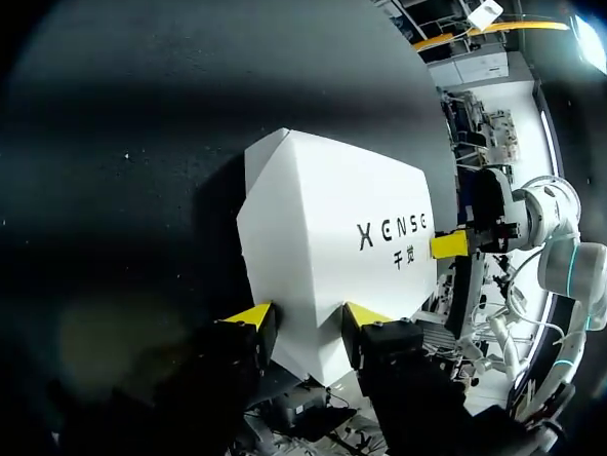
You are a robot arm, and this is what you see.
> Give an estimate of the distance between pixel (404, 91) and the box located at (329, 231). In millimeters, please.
Somewhere around 364 mm.
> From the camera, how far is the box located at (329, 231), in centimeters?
The depth is 10.5 cm.
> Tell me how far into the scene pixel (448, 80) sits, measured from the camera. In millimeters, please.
Somewhere near 2734 mm.
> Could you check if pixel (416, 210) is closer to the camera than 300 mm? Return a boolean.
true
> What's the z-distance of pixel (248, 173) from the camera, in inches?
Close to 4.7 in.
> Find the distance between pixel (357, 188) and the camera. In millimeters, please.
Somewhere near 124 mm.
